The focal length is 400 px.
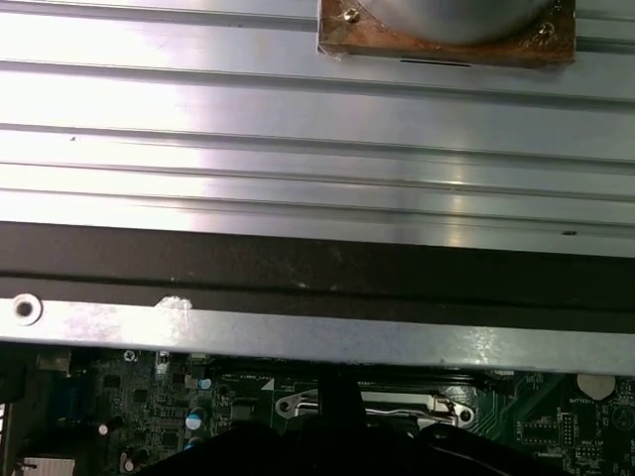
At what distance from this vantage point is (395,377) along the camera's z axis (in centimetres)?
20.3

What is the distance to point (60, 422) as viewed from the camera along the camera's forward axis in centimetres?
19.3

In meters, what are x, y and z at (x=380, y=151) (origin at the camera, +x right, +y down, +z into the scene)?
(0.040, -0.056, 0.243)

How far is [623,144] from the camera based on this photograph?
24.5 cm

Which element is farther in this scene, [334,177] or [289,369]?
[334,177]

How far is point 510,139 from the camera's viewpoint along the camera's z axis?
0.244 m

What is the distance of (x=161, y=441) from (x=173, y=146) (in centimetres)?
16.7

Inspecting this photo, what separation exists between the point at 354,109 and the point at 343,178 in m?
0.043

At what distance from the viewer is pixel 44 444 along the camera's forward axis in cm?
18.0

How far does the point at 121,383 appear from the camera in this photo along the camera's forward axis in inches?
7.98

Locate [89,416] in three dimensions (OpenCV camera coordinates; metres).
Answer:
(-0.116, 0.090, 0.200)

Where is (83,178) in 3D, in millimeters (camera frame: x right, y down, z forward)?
(-142, -39, 240)

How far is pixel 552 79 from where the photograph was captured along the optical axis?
24.6cm

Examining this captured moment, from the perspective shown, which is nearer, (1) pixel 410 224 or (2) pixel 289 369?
(2) pixel 289 369

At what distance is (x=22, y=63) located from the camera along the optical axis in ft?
0.795

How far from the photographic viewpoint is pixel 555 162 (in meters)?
0.245

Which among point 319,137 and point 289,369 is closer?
point 289,369

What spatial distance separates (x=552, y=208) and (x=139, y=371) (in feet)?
0.847

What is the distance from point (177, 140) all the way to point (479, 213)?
0.192 metres

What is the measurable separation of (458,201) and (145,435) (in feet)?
0.722
